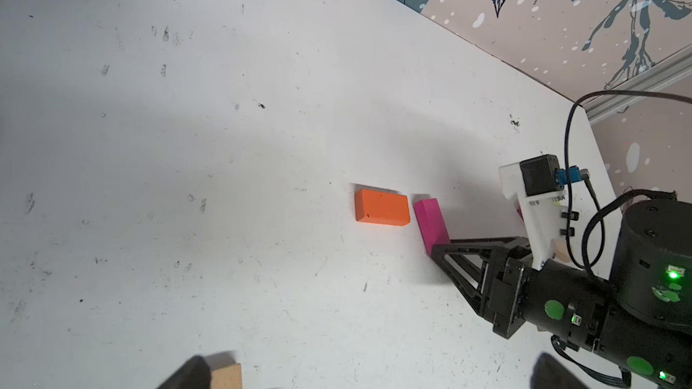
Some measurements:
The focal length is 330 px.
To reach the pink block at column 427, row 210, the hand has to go right.
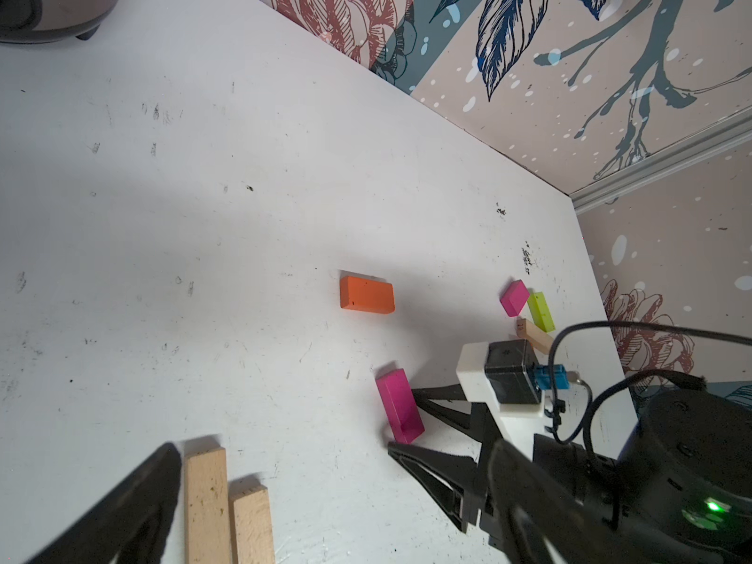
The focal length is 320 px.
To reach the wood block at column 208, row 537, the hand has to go left.
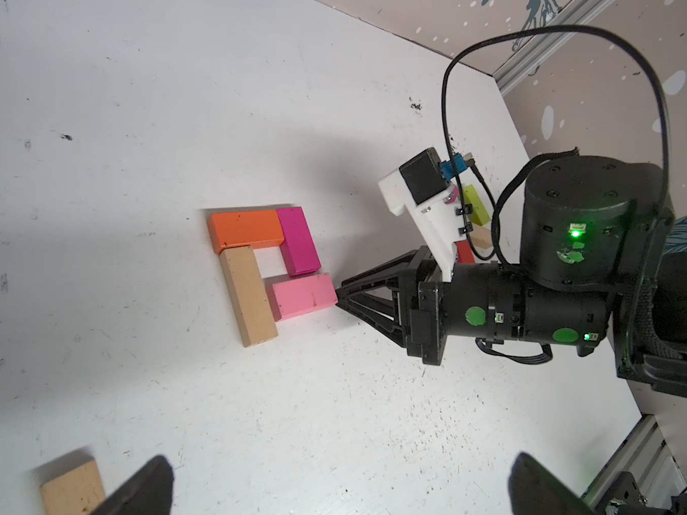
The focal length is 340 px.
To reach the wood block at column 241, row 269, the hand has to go left.
